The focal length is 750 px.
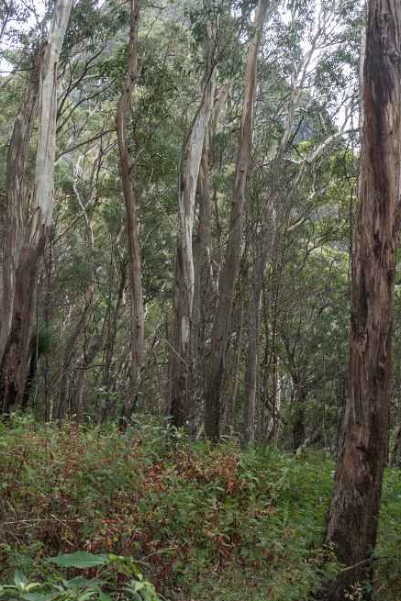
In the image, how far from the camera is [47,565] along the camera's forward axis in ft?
14.0

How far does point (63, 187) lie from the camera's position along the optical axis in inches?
859

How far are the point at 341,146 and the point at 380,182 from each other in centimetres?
1388

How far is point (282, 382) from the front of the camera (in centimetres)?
2318

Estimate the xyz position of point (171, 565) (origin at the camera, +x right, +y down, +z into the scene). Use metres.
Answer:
(-0.20, 1.81, 5.15)

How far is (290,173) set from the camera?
18390 mm

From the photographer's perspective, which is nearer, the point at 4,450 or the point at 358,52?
the point at 4,450

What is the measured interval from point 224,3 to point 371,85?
7973 millimetres

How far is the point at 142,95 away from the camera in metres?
17.1

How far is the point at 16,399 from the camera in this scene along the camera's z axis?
427 inches

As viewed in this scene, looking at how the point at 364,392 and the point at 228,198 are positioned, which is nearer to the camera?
the point at 364,392

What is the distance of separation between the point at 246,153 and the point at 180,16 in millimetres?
8774

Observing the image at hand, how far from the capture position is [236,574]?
176 inches

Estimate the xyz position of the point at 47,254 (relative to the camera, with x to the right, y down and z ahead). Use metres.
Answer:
(-4.03, -1.21, 19.70)

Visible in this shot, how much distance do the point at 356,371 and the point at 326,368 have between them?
14.1 m

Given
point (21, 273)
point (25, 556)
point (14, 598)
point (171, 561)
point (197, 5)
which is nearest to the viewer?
point (14, 598)

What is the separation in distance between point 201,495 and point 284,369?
607 inches

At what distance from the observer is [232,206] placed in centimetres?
1276

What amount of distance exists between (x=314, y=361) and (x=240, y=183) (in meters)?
8.45

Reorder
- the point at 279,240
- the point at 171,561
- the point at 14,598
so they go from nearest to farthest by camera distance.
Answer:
the point at 14,598
the point at 171,561
the point at 279,240

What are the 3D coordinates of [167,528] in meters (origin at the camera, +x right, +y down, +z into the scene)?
(-0.24, 1.65, 5.49)

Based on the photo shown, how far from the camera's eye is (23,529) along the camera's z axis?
16.3 ft

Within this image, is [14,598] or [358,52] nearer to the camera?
[14,598]
